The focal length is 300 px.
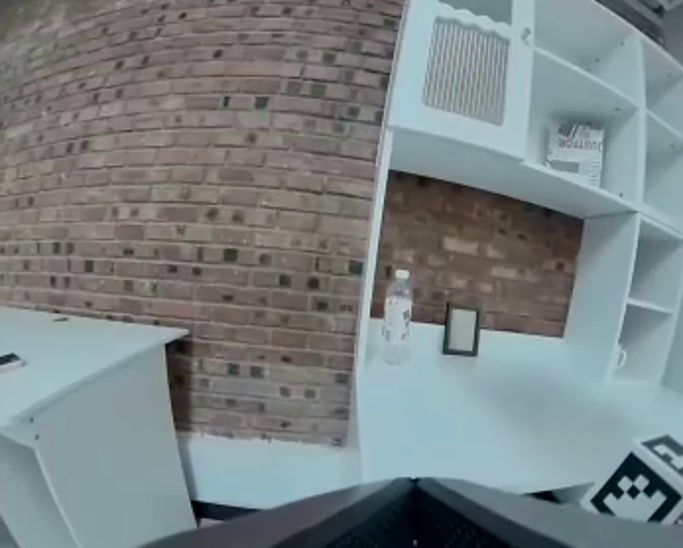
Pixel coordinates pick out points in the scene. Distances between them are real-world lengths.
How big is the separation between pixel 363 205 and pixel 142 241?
2.303ft

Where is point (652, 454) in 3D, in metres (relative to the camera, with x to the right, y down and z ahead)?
(0.202, 0.114, 0.104)

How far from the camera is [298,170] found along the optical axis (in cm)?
88.9

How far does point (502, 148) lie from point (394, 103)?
0.241 metres

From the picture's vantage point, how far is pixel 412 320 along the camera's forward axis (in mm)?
894

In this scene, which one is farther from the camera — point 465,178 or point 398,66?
point 465,178

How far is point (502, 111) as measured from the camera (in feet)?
1.808

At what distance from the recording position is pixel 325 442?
92.0 centimetres

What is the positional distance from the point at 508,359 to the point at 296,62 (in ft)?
3.761

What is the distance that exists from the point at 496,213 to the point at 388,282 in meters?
0.420

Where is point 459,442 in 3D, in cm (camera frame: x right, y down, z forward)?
(16.0, 23.6, 34.8)

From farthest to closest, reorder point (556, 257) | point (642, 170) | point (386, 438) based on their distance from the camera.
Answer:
point (556, 257) > point (642, 170) > point (386, 438)

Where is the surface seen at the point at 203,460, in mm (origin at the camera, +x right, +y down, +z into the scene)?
(-518, 631, 910)

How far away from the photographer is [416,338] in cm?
81.2

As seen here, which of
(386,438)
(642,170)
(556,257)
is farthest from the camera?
(556,257)

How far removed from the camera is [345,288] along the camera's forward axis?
2.950 ft

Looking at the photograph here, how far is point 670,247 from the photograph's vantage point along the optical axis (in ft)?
2.010

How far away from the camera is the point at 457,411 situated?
0.447 m

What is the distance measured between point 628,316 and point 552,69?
33.21 inches

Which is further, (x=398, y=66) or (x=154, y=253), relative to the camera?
(x=154, y=253)

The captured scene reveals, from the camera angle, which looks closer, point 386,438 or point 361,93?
point 386,438

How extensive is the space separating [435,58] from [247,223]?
0.654 m

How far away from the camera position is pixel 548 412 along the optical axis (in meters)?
0.438
